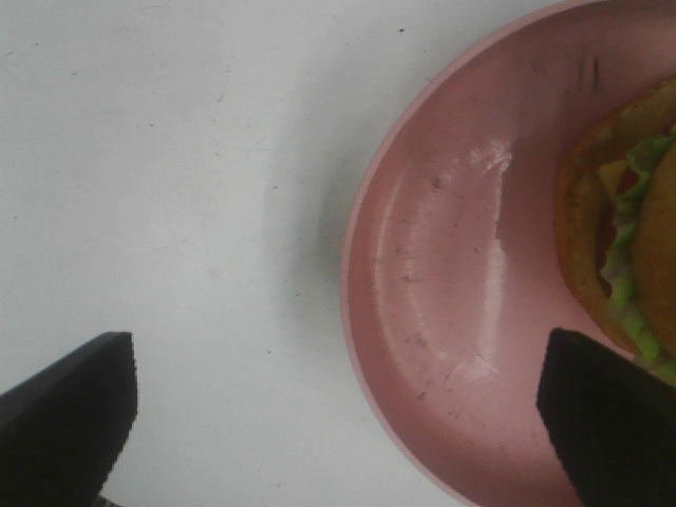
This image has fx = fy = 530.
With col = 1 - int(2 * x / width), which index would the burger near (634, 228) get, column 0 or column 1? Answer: column 0
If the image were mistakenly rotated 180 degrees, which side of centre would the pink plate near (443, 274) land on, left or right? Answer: left
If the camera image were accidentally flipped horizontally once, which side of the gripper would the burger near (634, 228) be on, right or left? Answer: left
